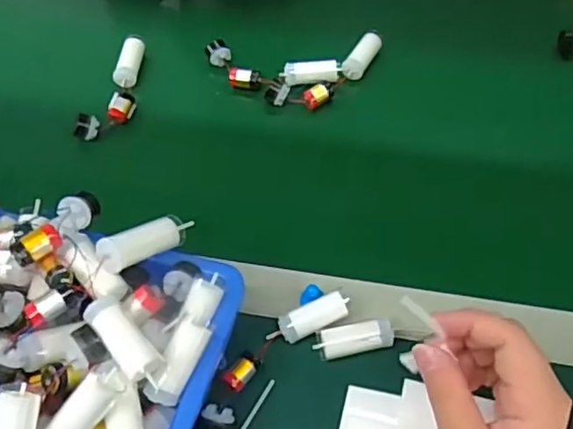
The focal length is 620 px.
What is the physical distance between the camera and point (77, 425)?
0.32m

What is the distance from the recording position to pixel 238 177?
0.60 m

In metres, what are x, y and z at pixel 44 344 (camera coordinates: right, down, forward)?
(-0.133, 0.072, 0.346)

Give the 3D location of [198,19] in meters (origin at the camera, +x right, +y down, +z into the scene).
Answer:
(-0.109, -0.241, 0.769)

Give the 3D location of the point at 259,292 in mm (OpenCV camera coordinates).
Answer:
(-20, 57, 450)

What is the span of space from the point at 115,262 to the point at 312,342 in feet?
0.48

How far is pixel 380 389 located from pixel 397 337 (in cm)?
3.9

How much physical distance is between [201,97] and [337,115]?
13.2 cm

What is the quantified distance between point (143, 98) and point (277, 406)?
328 millimetres

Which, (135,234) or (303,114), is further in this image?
(303,114)

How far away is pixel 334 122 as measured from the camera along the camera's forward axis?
0.60 metres

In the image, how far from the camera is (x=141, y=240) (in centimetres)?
37.4

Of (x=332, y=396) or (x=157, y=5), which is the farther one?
(x=157, y=5)

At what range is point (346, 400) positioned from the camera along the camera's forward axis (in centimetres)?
39.9

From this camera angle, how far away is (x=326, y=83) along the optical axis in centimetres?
57.2

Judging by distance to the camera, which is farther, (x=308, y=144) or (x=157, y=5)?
(x=157, y=5)

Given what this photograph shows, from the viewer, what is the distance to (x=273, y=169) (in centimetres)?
60.5

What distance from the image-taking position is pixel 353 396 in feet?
1.31

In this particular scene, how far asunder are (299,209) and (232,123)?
109 mm

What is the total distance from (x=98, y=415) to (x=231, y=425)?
10.3cm

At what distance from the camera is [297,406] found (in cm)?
40.9

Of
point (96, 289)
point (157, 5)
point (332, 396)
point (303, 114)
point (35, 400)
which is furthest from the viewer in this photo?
point (157, 5)

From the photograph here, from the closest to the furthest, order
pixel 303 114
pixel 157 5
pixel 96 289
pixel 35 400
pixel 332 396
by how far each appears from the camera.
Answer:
1. pixel 35 400
2. pixel 96 289
3. pixel 332 396
4. pixel 303 114
5. pixel 157 5
